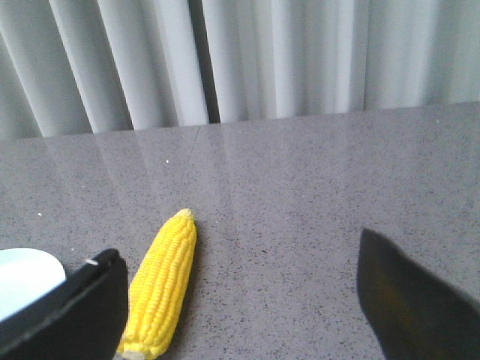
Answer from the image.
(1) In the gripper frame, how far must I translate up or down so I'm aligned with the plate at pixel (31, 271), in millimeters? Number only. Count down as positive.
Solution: 177
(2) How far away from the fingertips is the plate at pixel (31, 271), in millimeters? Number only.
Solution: 381
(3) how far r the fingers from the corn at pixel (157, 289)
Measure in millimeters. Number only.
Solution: 232
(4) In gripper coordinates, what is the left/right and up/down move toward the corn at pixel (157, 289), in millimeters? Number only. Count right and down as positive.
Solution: -74, 140
